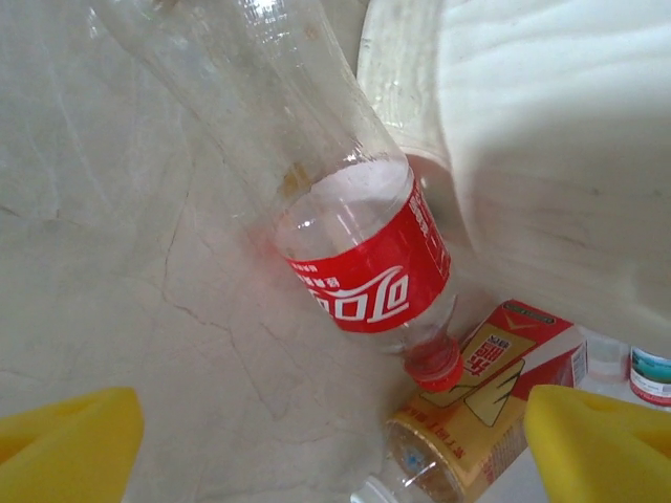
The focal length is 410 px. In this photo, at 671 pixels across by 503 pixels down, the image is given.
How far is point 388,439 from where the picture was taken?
259 mm

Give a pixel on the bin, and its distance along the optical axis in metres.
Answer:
(545,157), 0.129 metres

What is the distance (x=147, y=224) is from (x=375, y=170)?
0.088m

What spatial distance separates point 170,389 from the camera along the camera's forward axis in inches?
6.85

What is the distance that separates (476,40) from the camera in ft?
0.459

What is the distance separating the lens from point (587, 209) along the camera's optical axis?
0.123 meters

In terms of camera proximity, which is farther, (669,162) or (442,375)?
(442,375)

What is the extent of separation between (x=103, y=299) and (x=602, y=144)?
17.1cm

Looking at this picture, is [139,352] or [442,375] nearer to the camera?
[139,352]

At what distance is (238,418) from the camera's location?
0.198 meters

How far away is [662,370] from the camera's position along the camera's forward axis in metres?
0.508

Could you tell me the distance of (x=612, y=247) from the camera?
0.406 ft

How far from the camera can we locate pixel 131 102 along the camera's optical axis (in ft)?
0.468

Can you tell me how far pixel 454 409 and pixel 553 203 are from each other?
15.1 centimetres

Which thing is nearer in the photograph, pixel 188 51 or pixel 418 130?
pixel 188 51

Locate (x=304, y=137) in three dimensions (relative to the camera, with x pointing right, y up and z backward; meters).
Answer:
(-0.011, 0.052, -0.186)

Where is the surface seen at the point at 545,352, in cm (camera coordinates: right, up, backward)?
(13.7, -6.3, -25.9)

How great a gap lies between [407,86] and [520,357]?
0.598 feet
